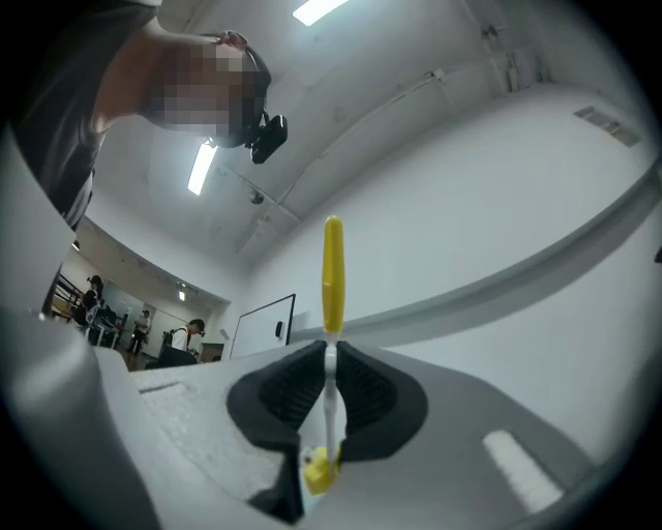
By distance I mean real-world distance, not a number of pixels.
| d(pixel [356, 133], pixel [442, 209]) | 1.5 m |
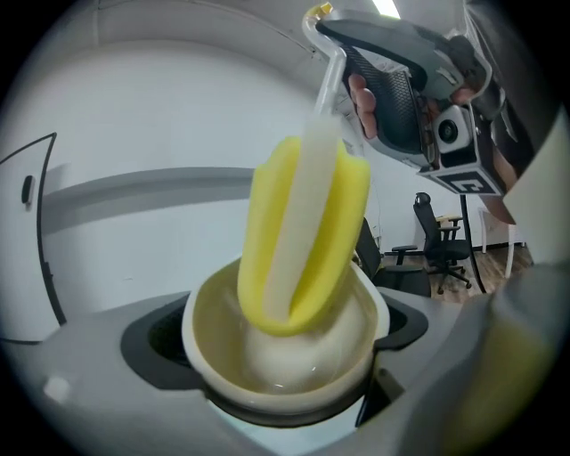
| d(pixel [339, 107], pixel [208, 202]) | 3.3 m |
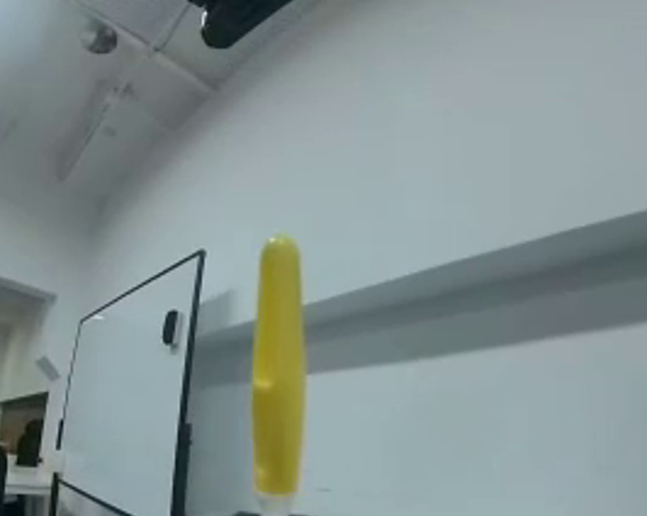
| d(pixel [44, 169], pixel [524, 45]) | 3.9 m |
